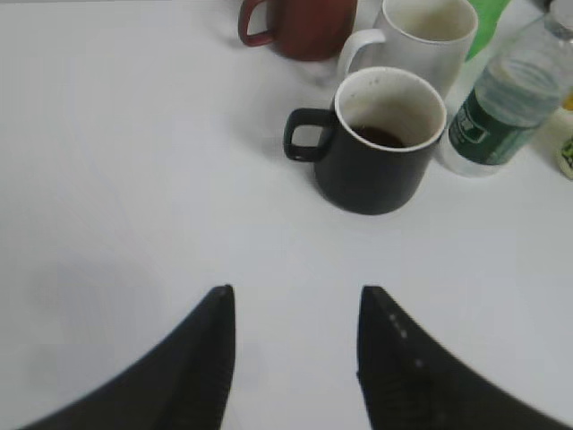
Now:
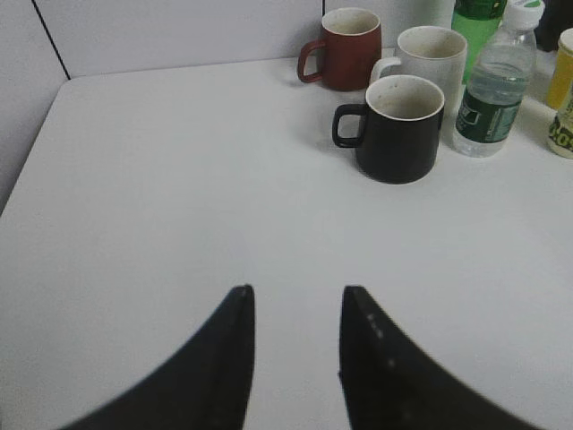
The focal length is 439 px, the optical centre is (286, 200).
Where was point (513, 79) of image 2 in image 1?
[544, 98]
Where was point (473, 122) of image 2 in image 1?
[475, 140]
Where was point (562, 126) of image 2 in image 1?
out of view
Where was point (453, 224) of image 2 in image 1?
[438, 287]
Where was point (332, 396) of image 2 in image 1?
out of view
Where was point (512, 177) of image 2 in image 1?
[513, 214]
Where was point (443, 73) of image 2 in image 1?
[442, 63]
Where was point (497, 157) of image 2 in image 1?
[495, 180]
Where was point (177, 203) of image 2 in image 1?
[54, 241]
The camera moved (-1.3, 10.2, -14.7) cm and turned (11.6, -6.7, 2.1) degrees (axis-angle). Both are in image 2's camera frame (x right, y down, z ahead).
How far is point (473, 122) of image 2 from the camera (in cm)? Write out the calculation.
Match in image 1: (475, 140)
Lens distortion: small
Without the rotation = (475, 140) rotated by (-11.6, 6.7, -2.1) degrees = (537, 220)
Parallax in y = 220 - 122 = 98 px
Pixels from centre = 220 - 200 = 20 px
Depth = (focal length * move down - pixels from centre * move ahead) / parallax = (439 * 10.2 - 20 * (-14.7)) / 98 = (4477.8 - (-294)) / 98 = 4771.8 / 98 = 48.7 cm
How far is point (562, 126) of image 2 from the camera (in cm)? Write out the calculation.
Match in image 1: out of view, so can't triangulate
Depth: about 49.3 cm
